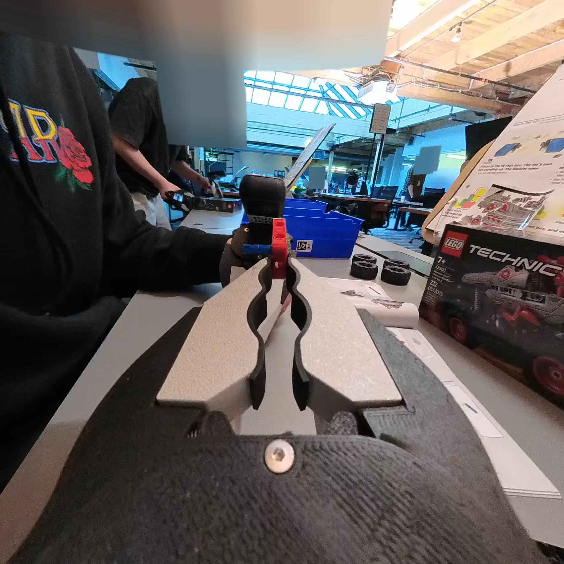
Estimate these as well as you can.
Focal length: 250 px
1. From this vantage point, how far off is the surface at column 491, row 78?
Roughly 4991 millimeters
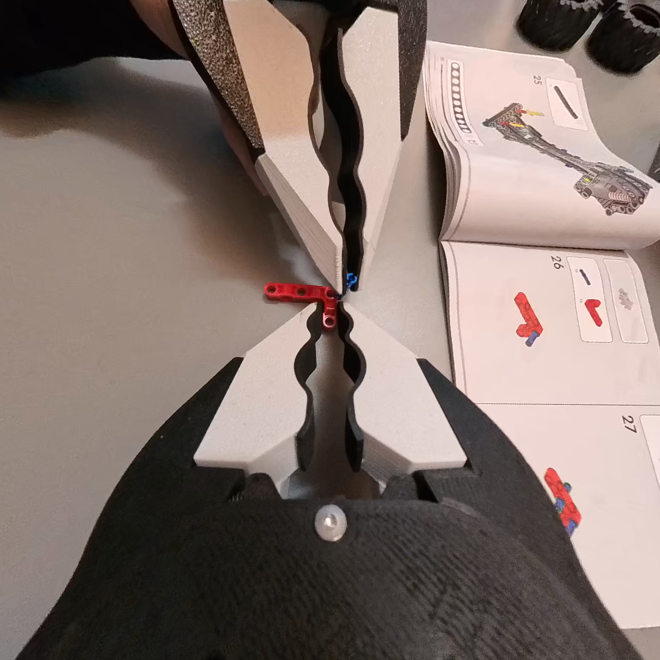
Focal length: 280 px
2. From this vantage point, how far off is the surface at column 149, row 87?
Roughly 187 millimeters
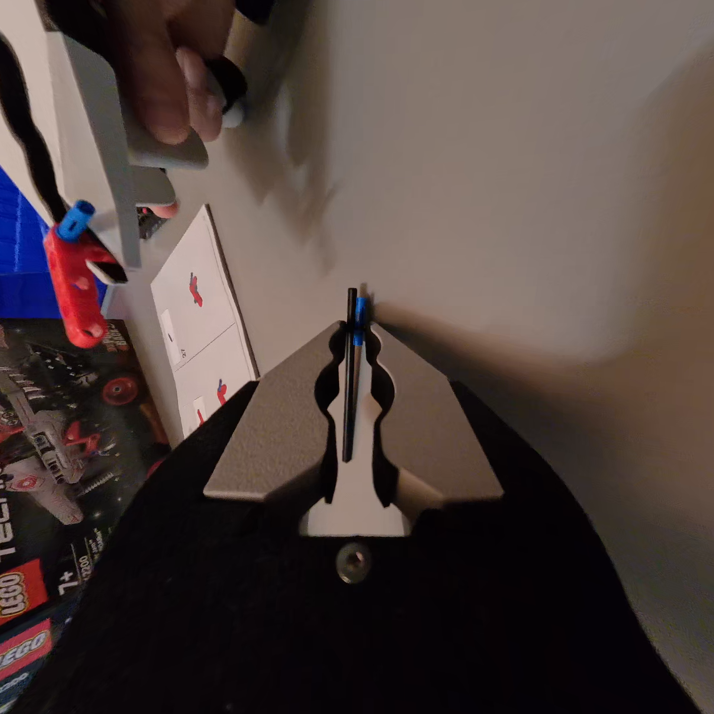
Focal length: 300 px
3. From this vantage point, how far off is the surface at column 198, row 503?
Roughly 62 millimeters
